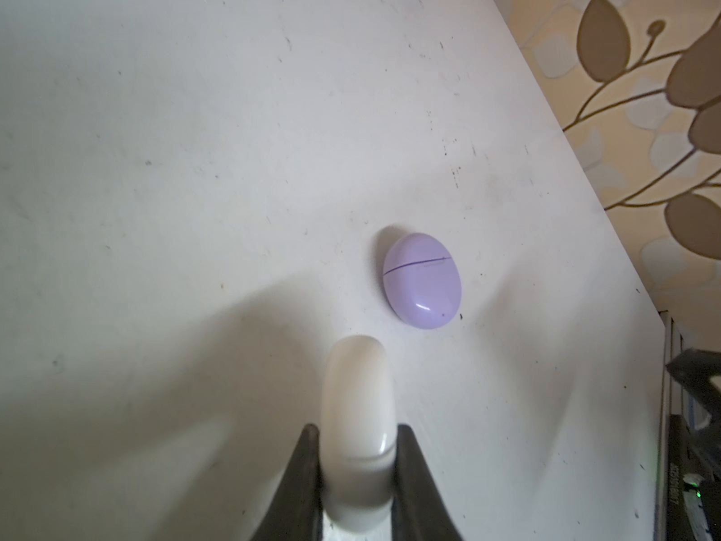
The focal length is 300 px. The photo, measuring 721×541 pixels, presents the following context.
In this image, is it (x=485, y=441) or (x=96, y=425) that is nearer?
(x=96, y=425)

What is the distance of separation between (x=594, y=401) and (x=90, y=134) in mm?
363

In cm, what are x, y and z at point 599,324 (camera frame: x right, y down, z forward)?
(24.8, 5.2, 31.5)

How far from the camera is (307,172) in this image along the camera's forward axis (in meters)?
0.155

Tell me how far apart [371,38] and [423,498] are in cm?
26.8

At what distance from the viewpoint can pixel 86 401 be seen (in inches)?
3.39

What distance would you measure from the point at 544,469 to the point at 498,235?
15.5 cm

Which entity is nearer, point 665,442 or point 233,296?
point 233,296

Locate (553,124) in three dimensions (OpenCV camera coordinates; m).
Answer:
(0.276, -0.196, 0.435)

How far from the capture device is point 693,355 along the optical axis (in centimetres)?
14.4

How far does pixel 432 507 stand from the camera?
65 mm

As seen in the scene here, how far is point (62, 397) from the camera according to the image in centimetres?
8.4

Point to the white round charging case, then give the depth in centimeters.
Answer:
[359, 422], 7.8 centimeters

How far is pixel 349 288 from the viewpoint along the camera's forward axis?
5.84 inches

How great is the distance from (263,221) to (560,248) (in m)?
0.311

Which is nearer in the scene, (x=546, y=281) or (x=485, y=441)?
(x=485, y=441)

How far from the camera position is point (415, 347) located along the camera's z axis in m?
0.162

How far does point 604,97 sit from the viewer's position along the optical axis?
1.520 feet
